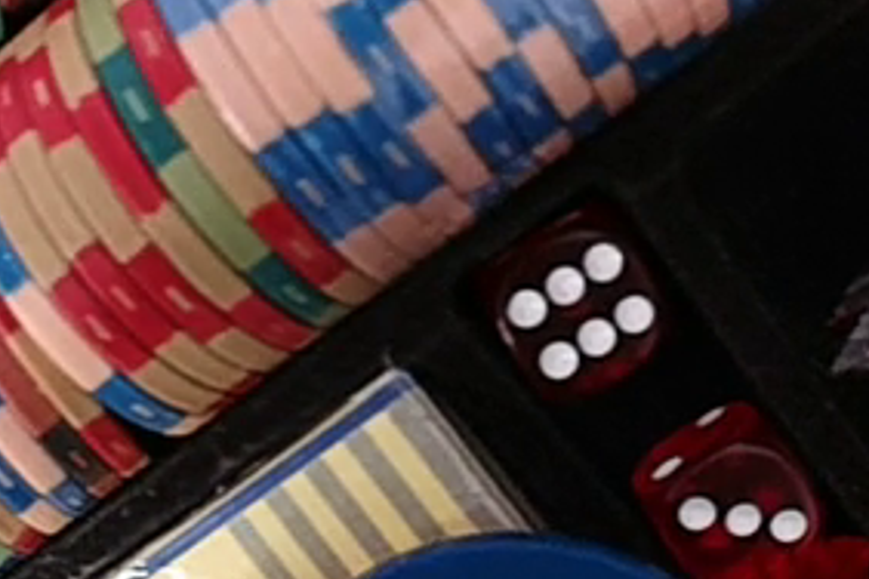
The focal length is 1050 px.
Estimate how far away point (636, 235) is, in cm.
10.1
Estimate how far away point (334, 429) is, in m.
0.10
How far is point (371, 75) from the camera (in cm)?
7.6
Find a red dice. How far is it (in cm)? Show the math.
Pixel: (722, 488)
Edge pixels: (664, 545), (797, 456)
Apparent size = √((797 − 664)² + (545 − 456)²) = 160 px
Actual size ≈ 1.6 cm
Depth = focal length × actual size ÷ apparent size = 1050 × 1.6 ÷ 160 = 10.5 cm
